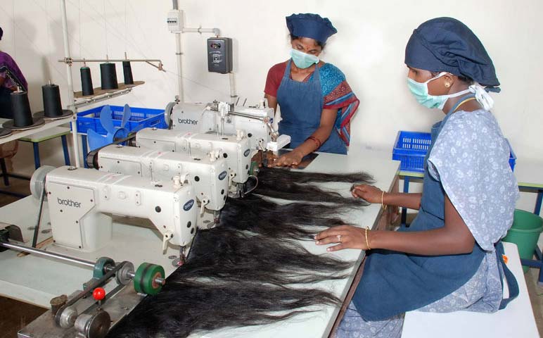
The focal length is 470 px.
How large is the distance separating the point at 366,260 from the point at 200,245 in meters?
0.89

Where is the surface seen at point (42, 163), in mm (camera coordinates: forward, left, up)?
(6027, 2940, 68)

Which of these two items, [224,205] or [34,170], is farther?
[34,170]

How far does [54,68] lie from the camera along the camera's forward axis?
5.59 meters

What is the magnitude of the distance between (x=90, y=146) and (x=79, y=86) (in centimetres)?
214

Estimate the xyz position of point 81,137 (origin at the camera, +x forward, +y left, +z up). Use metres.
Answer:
(5.01, 2.02, 0.33)

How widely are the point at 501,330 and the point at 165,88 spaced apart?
419 centimetres

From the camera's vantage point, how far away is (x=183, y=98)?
519 cm

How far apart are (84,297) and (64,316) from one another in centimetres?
17

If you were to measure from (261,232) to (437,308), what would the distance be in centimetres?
90

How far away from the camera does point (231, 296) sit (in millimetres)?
1821

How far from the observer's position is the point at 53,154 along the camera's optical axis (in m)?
6.03

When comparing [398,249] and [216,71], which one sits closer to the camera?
[398,249]

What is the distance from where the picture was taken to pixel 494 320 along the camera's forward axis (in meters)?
2.09

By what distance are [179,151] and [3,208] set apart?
3.33 feet

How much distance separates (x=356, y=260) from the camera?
2096mm

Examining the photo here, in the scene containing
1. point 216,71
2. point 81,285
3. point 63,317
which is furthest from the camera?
point 216,71

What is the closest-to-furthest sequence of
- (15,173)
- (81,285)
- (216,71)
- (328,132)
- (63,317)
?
(63,317)
(81,285)
(328,132)
(216,71)
(15,173)

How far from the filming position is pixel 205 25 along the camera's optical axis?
484 cm

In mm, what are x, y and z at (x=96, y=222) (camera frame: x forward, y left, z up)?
(2180, 812, -247)

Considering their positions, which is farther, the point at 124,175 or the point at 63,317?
the point at 124,175

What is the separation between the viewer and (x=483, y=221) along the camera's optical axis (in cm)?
187

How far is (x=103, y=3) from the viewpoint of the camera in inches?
202
